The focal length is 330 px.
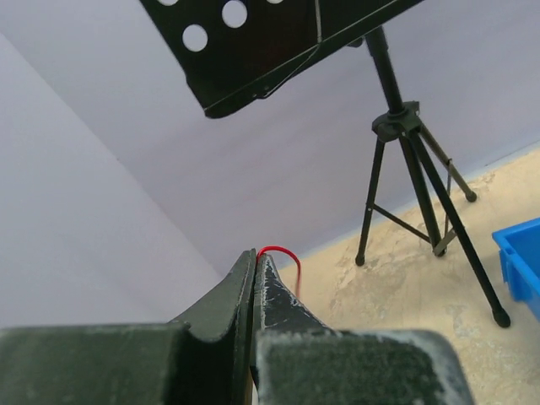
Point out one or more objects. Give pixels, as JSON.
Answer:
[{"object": "red wire", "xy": [284, 250]}]

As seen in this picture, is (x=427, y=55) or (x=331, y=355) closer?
(x=331, y=355)

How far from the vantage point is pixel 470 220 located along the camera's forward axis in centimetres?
61.0

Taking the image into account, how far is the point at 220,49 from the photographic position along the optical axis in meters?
0.312

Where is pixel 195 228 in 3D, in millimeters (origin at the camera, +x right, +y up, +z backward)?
(-177, -51, -727)

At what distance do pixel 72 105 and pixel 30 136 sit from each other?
135 millimetres

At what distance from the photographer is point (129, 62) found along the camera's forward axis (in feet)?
1.774

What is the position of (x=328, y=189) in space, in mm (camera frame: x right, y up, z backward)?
(114, 34, -705)

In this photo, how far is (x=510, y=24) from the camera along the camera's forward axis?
1.849 ft

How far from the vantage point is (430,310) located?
524mm

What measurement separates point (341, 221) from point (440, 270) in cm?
24.3

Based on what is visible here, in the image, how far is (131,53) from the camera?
0.535m

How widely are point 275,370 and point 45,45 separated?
664mm

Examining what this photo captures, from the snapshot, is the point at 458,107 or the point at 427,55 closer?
the point at 427,55

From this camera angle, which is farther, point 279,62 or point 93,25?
point 93,25

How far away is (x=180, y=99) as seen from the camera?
22.78 inches

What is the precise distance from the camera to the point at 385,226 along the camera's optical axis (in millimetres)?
700

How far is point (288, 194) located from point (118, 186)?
331mm
